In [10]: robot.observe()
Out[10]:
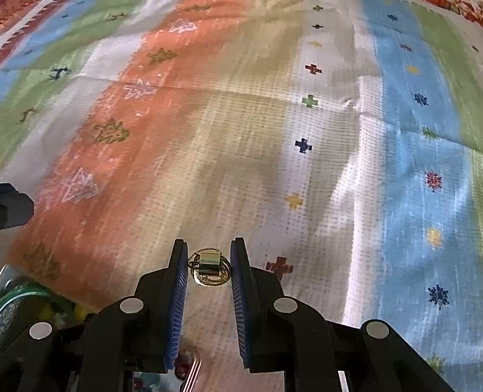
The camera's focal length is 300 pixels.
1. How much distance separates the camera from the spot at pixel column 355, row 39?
about 35.3 cm
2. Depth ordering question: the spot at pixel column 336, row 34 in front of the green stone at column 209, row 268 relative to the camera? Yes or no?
no
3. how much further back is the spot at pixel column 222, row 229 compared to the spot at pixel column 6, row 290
about 8.9 cm
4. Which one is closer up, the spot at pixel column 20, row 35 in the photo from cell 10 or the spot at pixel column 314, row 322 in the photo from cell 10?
the spot at pixel column 314, row 322 in the photo from cell 10
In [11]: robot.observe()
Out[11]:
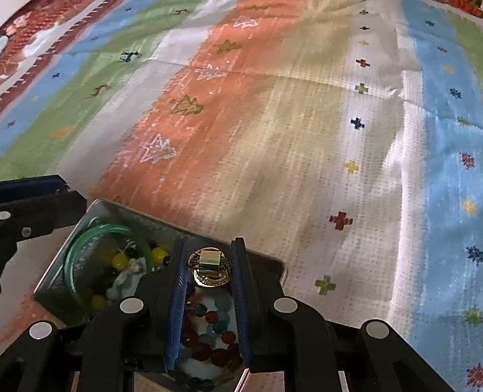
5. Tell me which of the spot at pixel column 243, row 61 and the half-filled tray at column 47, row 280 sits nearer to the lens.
the half-filled tray at column 47, row 280
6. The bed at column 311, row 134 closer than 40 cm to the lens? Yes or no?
yes
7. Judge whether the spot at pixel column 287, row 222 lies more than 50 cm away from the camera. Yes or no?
no
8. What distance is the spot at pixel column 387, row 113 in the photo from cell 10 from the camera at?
about 28.7 cm
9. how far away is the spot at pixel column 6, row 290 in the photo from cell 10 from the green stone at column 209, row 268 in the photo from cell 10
about 14.7 cm
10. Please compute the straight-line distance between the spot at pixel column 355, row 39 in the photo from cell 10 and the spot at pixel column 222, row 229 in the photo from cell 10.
about 32.3 cm
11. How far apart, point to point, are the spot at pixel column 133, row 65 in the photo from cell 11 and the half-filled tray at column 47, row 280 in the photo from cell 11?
about 33.2 cm
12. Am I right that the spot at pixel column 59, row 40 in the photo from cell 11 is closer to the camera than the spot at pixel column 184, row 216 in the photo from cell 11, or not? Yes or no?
no
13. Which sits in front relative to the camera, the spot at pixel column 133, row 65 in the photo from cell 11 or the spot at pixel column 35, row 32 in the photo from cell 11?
the spot at pixel column 133, row 65 in the photo from cell 11
